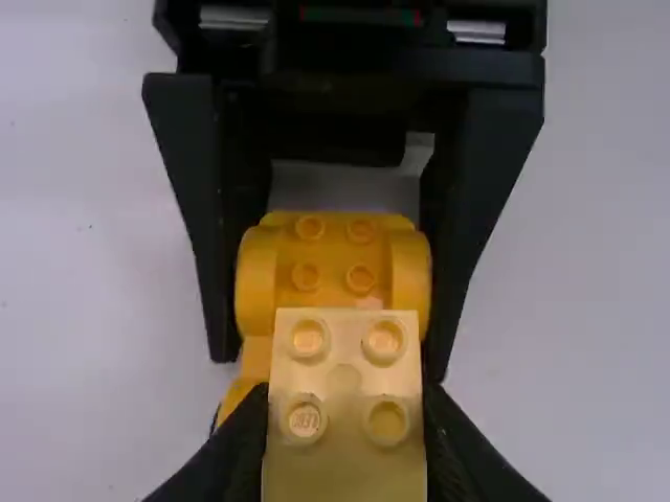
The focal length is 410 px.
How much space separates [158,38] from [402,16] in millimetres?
148

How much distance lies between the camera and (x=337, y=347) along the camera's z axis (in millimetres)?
92

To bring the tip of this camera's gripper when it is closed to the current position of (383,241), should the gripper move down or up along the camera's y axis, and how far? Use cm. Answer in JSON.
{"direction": "up", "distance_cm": 3.9}

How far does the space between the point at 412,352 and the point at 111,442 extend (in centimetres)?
10.1

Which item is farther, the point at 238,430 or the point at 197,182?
the point at 197,182

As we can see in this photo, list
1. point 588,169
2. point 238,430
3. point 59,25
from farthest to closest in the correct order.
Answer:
point 59,25, point 588,169, point 238,430

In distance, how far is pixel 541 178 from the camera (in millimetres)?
167

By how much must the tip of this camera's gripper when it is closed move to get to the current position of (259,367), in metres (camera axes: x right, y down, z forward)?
(-0.023, -0.005, 0.013)

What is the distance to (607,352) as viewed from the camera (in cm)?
13.9

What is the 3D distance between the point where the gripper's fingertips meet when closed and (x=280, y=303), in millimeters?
34

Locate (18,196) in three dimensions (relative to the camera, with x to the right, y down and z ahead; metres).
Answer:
(-0.128, -0.023, 0.159)

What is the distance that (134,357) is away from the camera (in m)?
0.136

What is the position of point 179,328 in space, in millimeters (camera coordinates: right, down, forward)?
(-56, 25, 140)

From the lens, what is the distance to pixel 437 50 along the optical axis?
98mm

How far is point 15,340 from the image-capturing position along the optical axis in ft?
0.450

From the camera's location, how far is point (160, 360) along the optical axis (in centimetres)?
13.6

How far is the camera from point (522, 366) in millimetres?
137

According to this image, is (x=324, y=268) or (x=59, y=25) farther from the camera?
(x=59, y=25)

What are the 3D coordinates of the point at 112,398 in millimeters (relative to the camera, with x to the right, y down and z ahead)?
(-75, 46, 131)

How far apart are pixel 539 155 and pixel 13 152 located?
0.719 feet

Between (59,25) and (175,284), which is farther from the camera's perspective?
(59,25)

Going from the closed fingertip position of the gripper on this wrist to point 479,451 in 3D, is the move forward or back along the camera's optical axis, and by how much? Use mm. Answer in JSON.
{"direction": "back", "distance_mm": 33}

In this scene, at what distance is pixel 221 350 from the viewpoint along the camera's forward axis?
123 mm

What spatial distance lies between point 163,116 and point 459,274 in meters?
0.086

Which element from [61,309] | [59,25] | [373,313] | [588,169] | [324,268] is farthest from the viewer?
[59,25]

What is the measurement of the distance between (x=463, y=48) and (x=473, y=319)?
0.285 feet

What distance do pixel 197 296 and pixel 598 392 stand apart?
0.460ft
